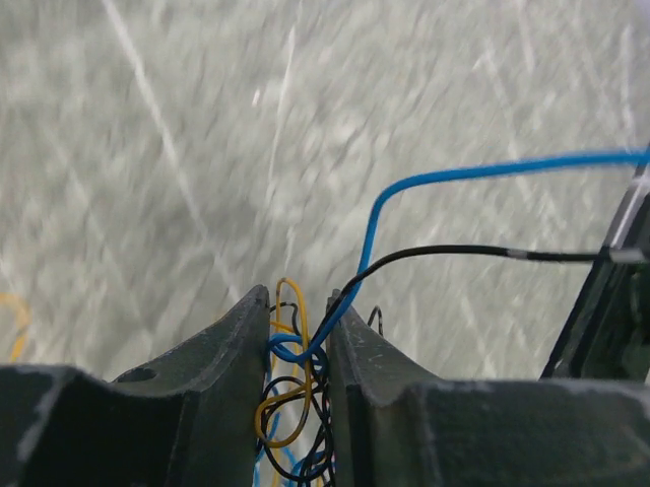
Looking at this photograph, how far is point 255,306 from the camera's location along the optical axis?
0.12 m

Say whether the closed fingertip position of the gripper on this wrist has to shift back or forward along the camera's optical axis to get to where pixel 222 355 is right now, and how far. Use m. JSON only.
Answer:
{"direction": "back", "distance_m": 0.062}

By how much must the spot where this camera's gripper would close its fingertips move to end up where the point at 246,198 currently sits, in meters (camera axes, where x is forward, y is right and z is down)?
(0.056, -0.028, -0.040)

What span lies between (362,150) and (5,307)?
177 millimetres

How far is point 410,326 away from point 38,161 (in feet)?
0.63

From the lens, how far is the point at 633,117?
0.39 metres

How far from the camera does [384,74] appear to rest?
25.5 cm

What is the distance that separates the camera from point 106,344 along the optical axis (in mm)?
169

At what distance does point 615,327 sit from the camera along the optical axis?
320 millimetres

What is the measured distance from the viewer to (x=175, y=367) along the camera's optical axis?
7.9cm

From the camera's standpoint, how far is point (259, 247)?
0.673ft

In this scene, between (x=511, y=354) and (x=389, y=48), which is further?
(x=511, y=354)

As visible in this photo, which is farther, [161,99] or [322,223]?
[322,223]

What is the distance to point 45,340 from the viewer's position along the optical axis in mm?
159

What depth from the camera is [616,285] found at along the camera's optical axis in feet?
1.07

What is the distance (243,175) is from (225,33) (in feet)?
0.23

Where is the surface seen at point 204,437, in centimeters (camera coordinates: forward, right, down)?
(6.4, -1.8, 2.9)

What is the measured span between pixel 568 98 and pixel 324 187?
24.0 centimetres

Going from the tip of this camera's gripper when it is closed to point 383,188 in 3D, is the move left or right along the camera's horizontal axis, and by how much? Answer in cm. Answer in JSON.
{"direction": "right", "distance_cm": 4.2}

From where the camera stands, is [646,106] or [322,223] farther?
[646,106]

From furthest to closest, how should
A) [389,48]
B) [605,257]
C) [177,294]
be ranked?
[605,257]
[389,48]
[177,294]

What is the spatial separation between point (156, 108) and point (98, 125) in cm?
2.6

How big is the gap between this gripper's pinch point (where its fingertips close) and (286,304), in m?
0.06

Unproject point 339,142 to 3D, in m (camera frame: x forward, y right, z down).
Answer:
(0.234, 0.008, -0.054)

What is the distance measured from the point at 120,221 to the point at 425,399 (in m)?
0.17

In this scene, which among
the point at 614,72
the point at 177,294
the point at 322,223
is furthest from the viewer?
the point at 614,72

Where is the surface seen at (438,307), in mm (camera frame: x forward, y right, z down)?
(255, 66, 37)
